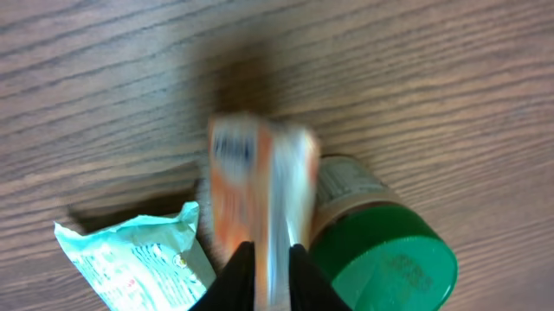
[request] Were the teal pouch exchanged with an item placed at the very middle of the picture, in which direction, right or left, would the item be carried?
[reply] left
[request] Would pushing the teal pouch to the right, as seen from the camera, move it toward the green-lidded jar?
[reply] yes
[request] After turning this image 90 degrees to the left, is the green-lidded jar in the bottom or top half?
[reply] top
